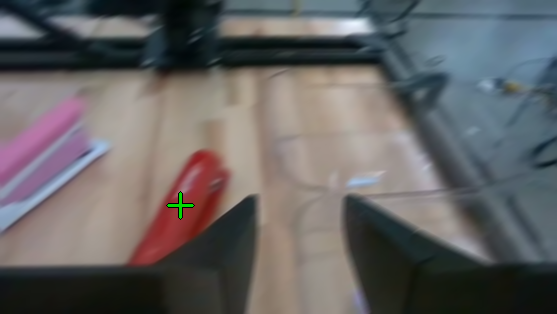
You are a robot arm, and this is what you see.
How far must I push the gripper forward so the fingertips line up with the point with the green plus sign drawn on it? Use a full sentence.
Along the gripper's pointing direction, the point with the green plus sign drawn on it lies ahead of the fingertips by 140 millimetres.
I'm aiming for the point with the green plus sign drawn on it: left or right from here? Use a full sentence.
Relative to the end effector, the point with the green plus sign drawn on it falls on the left.
